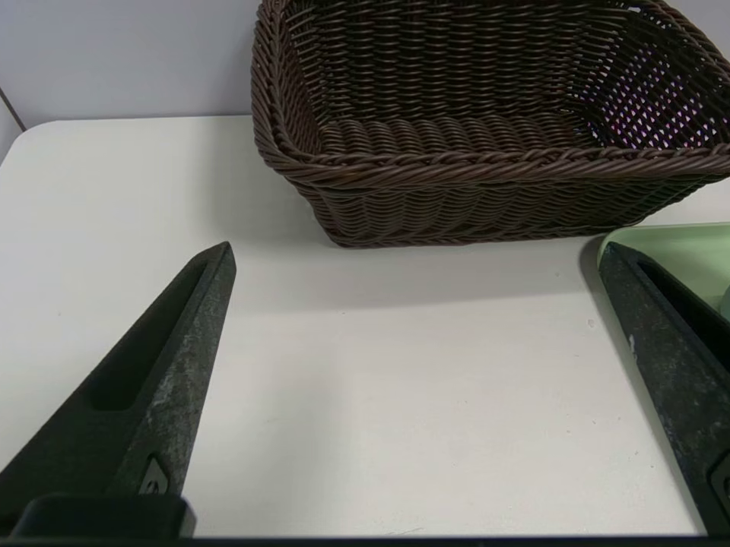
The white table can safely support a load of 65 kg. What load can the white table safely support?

65 kg

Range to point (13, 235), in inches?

13.1 in

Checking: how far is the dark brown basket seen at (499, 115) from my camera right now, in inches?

16.2 in

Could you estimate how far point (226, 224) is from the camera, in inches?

13.5 in

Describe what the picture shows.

Two dark gripper fingers are spread over a white tabletop, with a dark brown woven basket at the back and part of a light green container at the right.

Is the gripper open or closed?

The gripper is open, with its two fingers spread wide apart.

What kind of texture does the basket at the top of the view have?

It has a woven, wicker-like texture with a braided rim.

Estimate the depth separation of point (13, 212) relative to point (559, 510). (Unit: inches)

4.2 in

